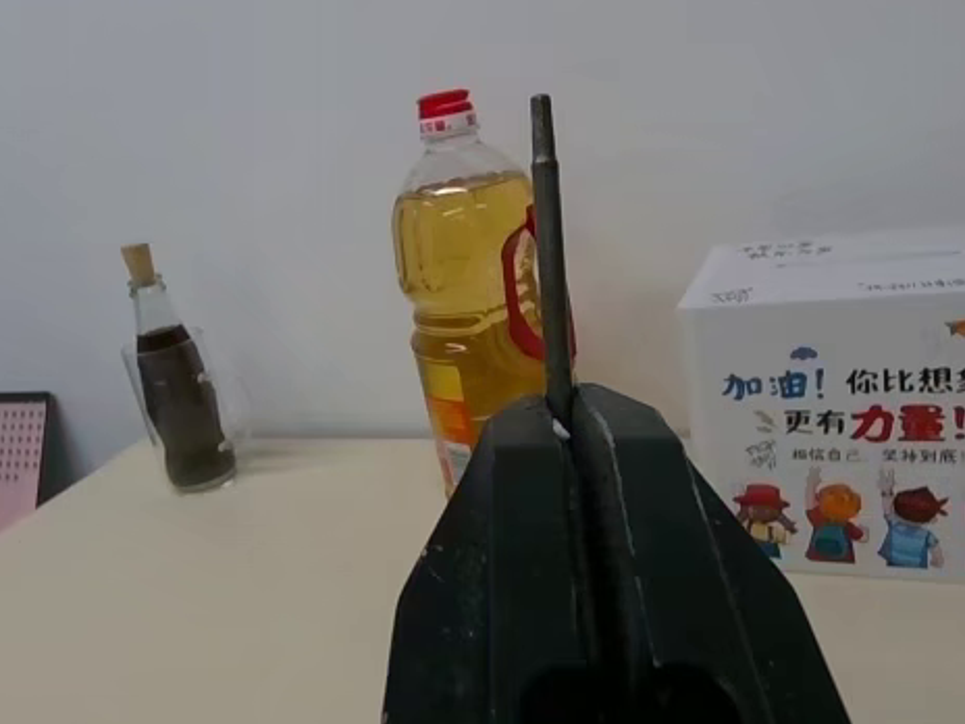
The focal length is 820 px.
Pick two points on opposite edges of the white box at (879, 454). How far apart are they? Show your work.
True size ≈ 18.3 cm
Endpoints: (877, 575), (884, 232)
Apparent size = √((884 - 877)² + (575 - 232)²) = 343 px
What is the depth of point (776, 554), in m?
0.43
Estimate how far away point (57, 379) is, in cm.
84.2
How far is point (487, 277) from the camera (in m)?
0.47
